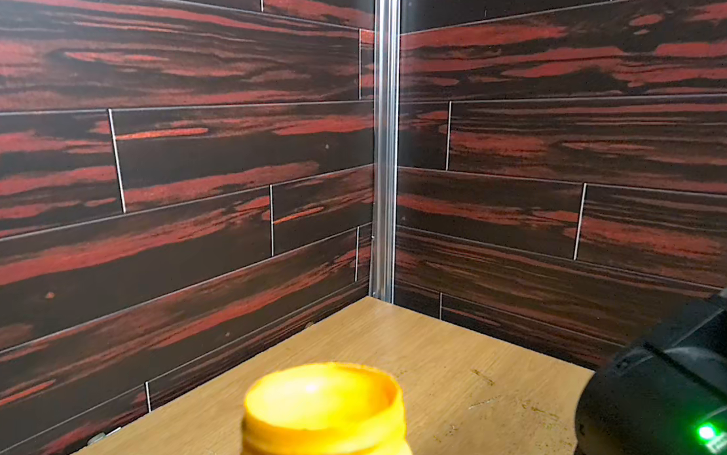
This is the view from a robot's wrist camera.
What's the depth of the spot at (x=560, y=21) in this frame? The camera is 26.1 inches from the spot at (x=560, y=21).
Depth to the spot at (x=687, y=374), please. Estimated at 6.5 inches.
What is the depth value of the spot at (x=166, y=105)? 20.3 inches, roughly.
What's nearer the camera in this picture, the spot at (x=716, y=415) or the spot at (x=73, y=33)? The spot at (x=716, y=415).
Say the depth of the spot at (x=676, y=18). Roughly 23.1 inches.
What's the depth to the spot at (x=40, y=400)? Maybe 17.8 inches.
